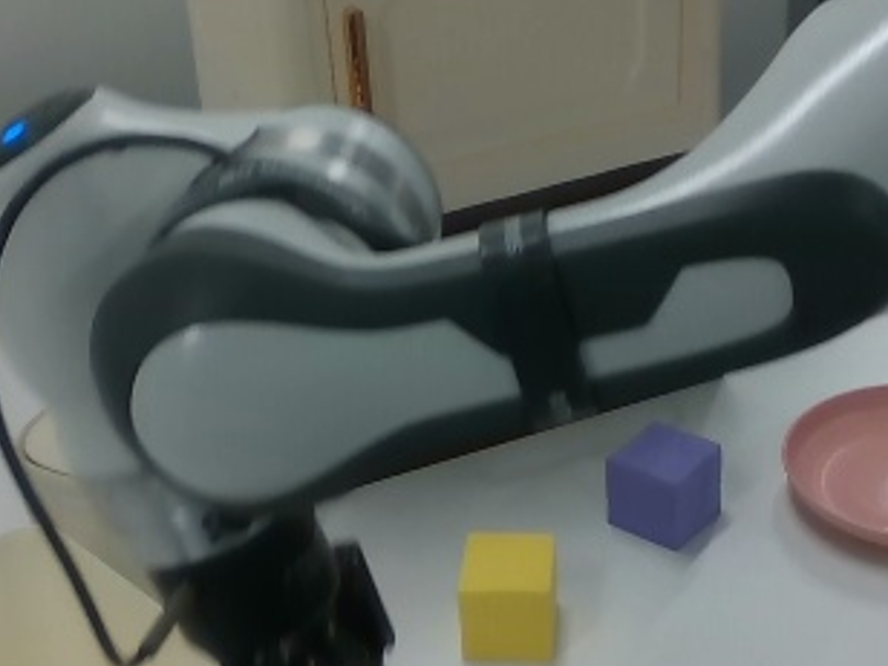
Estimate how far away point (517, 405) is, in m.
0.55
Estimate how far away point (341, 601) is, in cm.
81.7
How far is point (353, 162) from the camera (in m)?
0.61
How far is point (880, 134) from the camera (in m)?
0.53
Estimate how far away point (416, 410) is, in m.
0.55
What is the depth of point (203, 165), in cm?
63.0
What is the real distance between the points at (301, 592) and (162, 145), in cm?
19.8
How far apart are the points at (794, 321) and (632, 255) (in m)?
0.06
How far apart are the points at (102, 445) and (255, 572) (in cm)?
8.4
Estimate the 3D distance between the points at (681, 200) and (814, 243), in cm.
4.1
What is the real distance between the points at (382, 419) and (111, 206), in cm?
14.8
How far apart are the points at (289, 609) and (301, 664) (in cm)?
3.7
